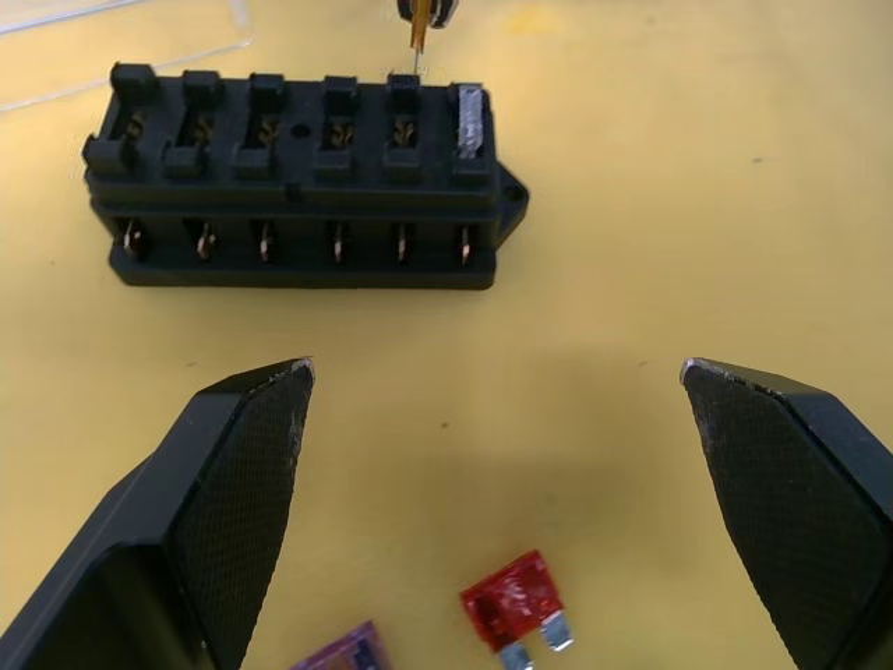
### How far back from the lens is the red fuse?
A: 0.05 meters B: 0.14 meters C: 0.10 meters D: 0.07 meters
C

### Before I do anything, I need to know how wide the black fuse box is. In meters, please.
0.05 meters

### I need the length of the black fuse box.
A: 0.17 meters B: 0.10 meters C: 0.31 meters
B

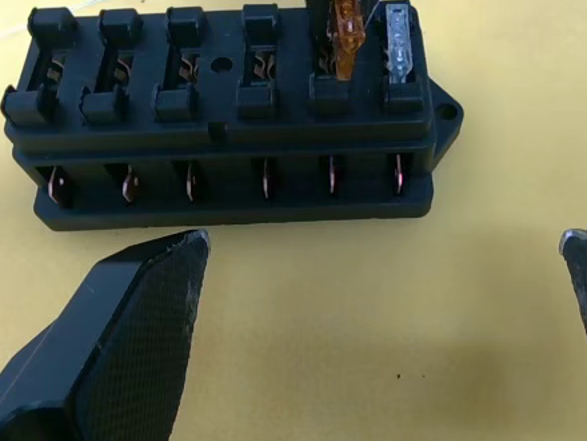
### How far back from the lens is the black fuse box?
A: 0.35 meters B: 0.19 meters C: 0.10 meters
C

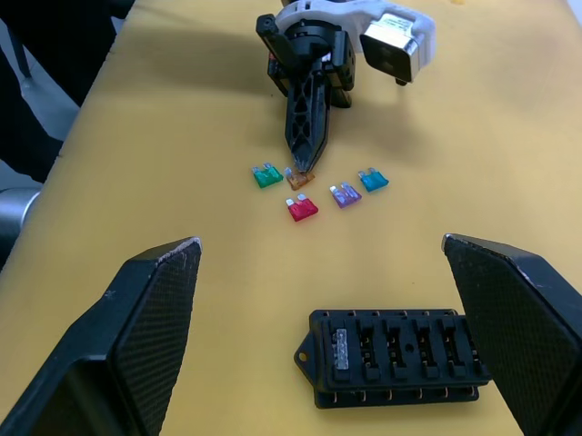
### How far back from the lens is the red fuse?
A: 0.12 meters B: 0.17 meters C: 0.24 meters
C

